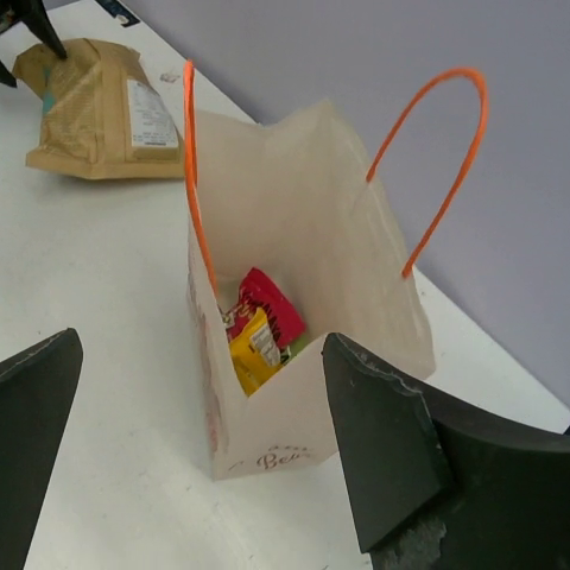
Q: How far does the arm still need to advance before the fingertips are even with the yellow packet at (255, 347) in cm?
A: 13.8
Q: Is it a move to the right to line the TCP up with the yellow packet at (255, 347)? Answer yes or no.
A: Yes
